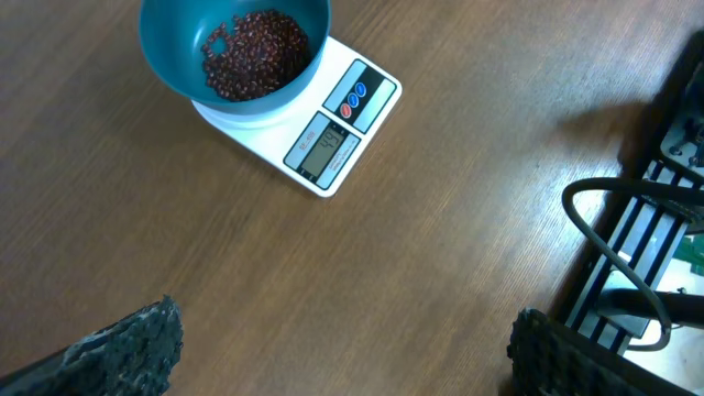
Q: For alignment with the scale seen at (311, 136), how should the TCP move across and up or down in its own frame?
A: Left 1.7 inches, down 1.4 inches.
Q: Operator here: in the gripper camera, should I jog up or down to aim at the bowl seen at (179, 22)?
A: Up.
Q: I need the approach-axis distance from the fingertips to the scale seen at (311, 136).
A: 11.7 inches.
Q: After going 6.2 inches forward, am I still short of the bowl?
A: Yes.
